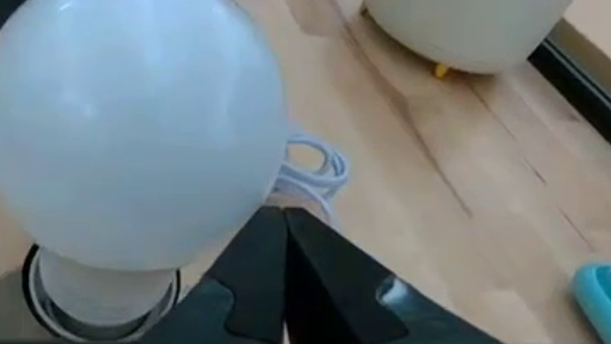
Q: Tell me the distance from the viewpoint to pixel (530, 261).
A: Its depth is about 32.8 centimetres.
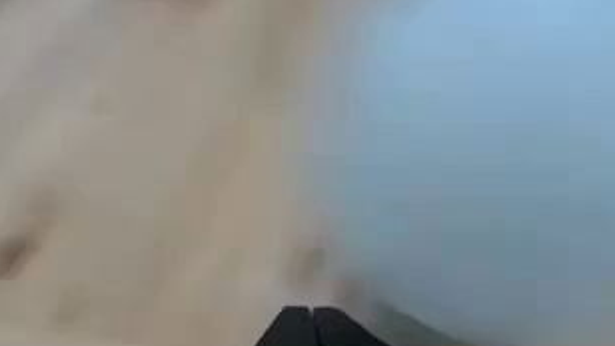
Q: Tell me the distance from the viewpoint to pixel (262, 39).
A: Its depth is about 42.2 centimetres.
